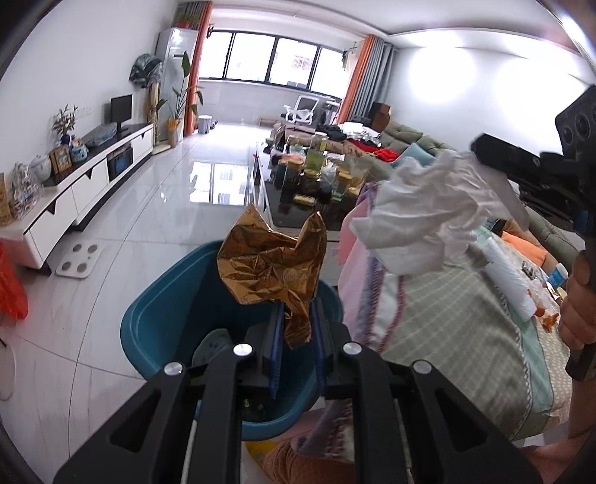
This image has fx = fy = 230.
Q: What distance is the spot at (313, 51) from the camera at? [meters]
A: 3.3
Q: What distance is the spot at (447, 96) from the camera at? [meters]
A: 1.8
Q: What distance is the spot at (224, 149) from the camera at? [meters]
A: 2.5
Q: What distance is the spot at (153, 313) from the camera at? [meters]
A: 0.2
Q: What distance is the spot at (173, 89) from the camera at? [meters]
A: 2.0
